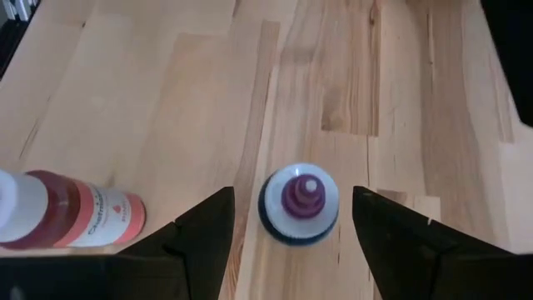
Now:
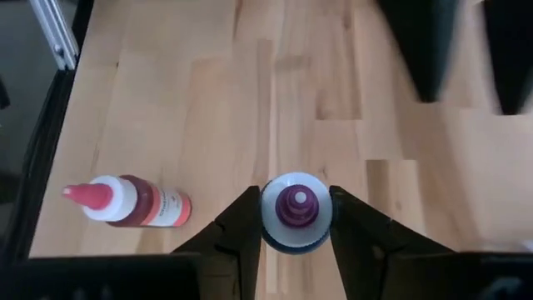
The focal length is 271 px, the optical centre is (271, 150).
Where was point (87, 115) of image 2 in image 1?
[33, 80]
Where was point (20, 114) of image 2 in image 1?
out of view
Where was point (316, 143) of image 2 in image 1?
[318, 158]
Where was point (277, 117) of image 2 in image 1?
[274, 118]
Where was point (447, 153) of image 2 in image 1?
[479, 194]
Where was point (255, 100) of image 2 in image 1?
[248, 93]
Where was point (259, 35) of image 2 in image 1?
[265, 16]
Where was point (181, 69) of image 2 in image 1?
[163, 42]
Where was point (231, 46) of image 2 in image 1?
[229, 23]
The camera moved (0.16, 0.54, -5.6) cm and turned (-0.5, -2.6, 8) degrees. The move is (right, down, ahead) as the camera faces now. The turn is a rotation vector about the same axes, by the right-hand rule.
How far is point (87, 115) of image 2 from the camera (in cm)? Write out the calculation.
Same point in image 1: (33, 80)
Lens distortion: small
Without the rotation = (33, 80) rotated by (0.5, 2.6, -8) degrees = (46, 112)
Shift in x = 46 - 87 = -41 px
Pixels from centre = 46 - 271 = -225 px
Depth = (focal length × move right - pixels from centre × move ahead) / shift = (271 × 0.16 - (-225) × (-5.6)) / (-41) = (43.36 - 1260) / (-41) = -1216.64 / (-41) = 29.7 cm
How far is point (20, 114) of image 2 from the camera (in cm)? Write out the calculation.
Same point in image 1: out of view, so can't triangulate
Estimated depth ≈ 30.7 cm
